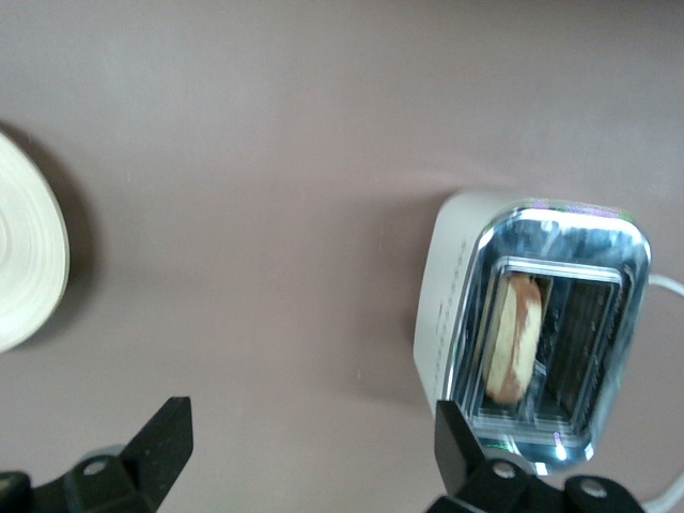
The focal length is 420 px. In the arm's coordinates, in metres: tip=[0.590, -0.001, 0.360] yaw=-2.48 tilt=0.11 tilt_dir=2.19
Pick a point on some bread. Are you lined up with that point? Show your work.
Bread: pixel (516, 320)
Going straight down, the gripper lands at: (334, 241)
Offset right in the image ~ 0.156 m
Offset up in the image ~ -0.034 m
Image right, in the arm's axes = (cos(yaw), sin(yaw)) = (cos(-2.48), sin(-2.48)) = (-0.789, -0.614)
Image up, in the arm's axes = (-sin(yaw), cos(yaw)) = (0.614, -0.789)
Move = offset right * image right + offset up * image up = 0.156 * (-0.789, -0.614) + (-0.034) * (0.614, -0.789) = (-0.144, -0.069) m
New position = tip + move = (0.590, -0.001) + (-0.144, -0.069) = (0.446, -0.070) m
Distance to move = sqrt((-0.144)**2 + (-0.069)**2) = 0.160 m
Lined up (within 0.02 m)? 0.160 >= 0.02, so no
